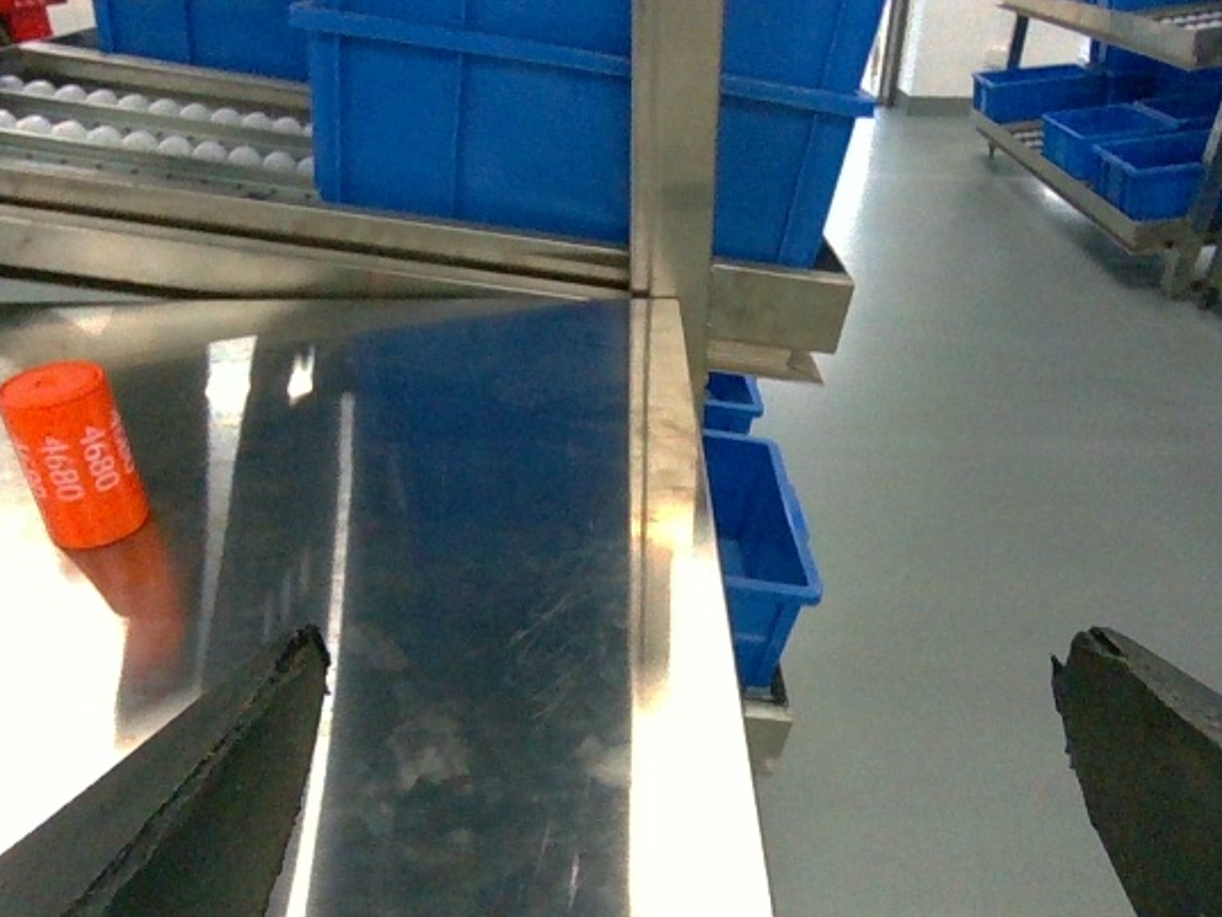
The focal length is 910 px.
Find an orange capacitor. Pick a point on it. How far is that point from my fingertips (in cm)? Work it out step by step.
Where the fingertips would meet: pixel (683, 654), depth ~ 10.1 cm
Orange capacitor: pixel (58, 407), depth ~ 42.3 cm
Forward = object depth - fingertip depth = 42.3 - 10.1 = 32.2 cm
Right of the fingertips ~ -26.3 cm
Down from the fingertips ~ -4.2 cm
Distance = sqrt(forward**2 + right**2 + down**2) = sqrt(32.2**2 + (-26.3)**2 + (-4.2)**2) = 41.8 cm
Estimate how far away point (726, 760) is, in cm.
34.7
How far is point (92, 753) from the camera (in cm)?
35.1
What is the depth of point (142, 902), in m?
0.073
